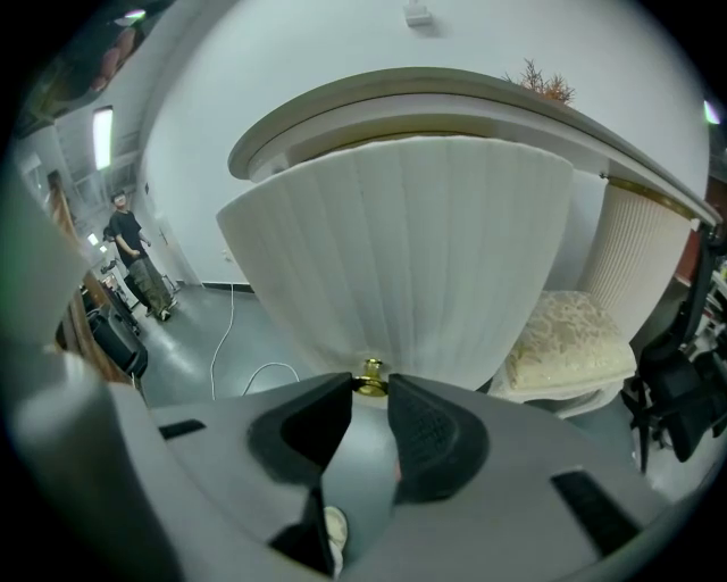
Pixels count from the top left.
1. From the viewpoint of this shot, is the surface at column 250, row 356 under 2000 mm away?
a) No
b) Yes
b
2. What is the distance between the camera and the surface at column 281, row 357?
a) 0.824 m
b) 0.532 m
a
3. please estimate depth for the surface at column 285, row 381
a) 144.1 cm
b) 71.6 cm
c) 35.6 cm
b
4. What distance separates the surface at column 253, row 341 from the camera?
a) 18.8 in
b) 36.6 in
b
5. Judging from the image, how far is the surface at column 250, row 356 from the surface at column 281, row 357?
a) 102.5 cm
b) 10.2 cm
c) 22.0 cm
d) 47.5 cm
c
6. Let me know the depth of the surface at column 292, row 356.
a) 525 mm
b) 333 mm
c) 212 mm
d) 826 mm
d
